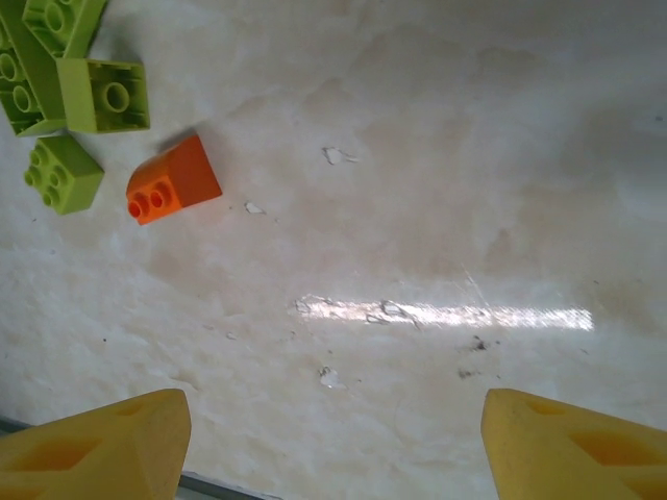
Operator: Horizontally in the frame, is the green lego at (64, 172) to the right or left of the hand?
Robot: left
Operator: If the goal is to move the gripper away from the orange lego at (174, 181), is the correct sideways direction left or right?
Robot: right
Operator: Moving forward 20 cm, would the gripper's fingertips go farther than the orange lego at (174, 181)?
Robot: yes
